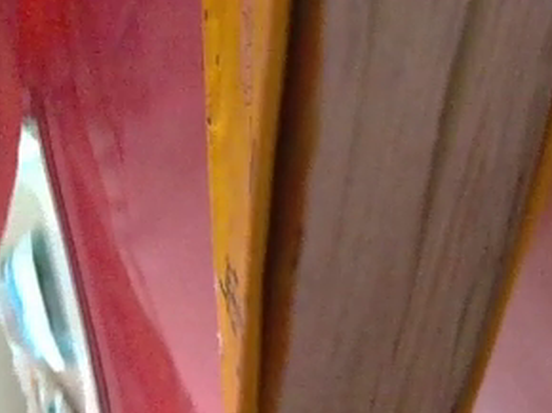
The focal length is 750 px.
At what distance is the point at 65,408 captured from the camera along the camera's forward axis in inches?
19.41

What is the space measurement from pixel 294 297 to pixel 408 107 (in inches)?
0.63

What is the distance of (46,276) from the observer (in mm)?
479

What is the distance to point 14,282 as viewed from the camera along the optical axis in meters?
0.502

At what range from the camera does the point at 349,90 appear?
5.2 cm

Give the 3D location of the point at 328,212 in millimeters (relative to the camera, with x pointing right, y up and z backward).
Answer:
(4, -1, -54)

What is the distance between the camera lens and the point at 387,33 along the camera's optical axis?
0.052 m

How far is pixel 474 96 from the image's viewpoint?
0.056 metres

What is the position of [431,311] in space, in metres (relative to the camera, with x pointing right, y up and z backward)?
(0.013, -0.009, -0.060)

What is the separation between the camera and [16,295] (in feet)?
1.659

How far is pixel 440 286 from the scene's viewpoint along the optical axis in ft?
0.196

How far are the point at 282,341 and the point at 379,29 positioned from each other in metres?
0.023

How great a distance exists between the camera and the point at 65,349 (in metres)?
0.475

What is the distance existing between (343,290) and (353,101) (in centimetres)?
1.4

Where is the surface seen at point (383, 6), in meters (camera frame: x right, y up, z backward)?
(0.007, 0.013, -0.052)
